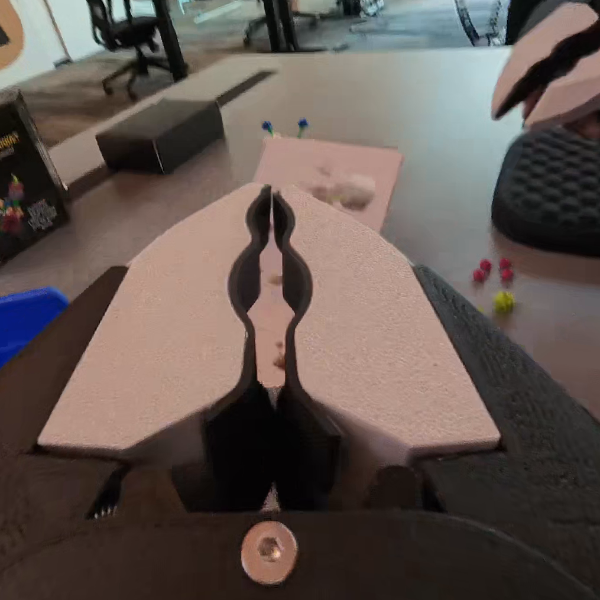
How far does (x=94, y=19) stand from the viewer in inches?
118.73

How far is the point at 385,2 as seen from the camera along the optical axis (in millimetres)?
4233

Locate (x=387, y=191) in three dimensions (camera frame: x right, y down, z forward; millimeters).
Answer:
(58, -77, 319)

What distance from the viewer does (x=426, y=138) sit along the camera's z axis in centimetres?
50.3

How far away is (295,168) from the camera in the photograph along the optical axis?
14.08 inches

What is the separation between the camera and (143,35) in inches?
119.57

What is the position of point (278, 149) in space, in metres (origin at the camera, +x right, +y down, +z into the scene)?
(-0.018, -0.124, 0.367)

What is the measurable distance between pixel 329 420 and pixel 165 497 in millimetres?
24

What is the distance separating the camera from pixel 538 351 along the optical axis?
28.2 cm

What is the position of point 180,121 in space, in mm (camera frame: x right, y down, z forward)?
(-143, -215, 529)

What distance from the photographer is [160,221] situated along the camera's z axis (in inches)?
17.84

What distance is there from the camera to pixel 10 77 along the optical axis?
13.713 ft

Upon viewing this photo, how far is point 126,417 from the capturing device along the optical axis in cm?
6.9

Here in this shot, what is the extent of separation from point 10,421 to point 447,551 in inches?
2.28
